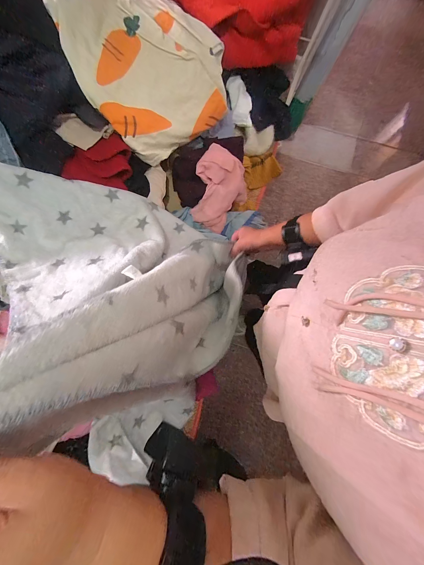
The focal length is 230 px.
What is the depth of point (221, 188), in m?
0.71
